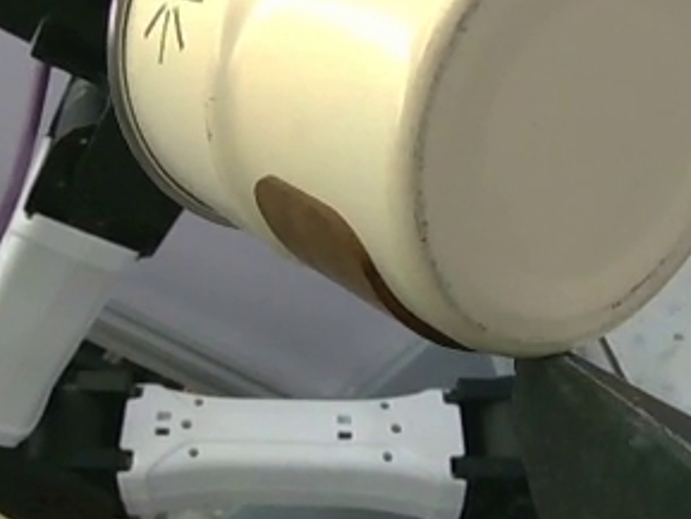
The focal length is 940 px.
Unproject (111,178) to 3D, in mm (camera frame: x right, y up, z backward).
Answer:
(-91, 31, -356)

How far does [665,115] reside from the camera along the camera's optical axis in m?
0.125

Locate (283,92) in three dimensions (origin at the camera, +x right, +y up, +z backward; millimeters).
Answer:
(-9, 23, -127)

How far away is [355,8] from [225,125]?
0.031 m

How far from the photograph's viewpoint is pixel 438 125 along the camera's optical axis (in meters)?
0.109

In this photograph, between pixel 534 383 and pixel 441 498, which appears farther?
pixel 441 498

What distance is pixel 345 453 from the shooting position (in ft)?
1.712

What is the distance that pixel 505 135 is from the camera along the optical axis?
0.374 feet

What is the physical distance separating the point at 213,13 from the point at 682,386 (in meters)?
0.564

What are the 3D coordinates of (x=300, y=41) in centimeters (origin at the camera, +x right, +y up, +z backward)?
(-0.6, 2.9, -12.5)

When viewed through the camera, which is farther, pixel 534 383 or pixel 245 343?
pixel 245 343

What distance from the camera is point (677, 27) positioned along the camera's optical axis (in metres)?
0.122

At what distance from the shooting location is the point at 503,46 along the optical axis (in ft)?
0.360

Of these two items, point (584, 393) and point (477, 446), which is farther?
point (477, 446)

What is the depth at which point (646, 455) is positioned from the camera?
0.334 ft

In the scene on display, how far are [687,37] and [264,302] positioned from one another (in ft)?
2.445

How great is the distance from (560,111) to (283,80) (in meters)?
0.036

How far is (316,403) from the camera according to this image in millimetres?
544

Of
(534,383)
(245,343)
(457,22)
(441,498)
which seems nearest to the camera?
(457,22)

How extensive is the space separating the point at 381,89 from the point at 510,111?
0.016m

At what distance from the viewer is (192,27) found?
0.482 ft

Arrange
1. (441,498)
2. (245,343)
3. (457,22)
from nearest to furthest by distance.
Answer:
(457,22)
(441,498)
(245,343)

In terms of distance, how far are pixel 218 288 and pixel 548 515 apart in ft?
2.353
